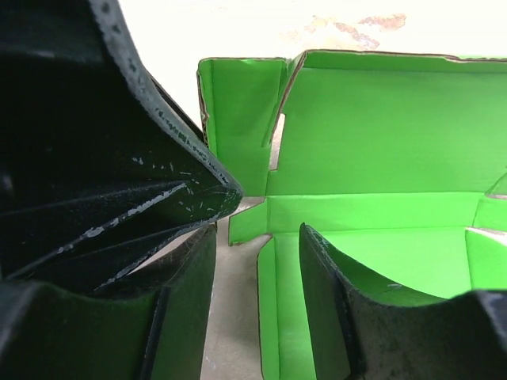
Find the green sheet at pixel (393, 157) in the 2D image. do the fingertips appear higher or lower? Lower.
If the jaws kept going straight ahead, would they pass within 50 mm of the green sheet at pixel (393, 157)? No.
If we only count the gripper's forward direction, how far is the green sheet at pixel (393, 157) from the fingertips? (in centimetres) Approx. 2.4 cm.
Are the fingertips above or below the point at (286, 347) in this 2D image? Above.
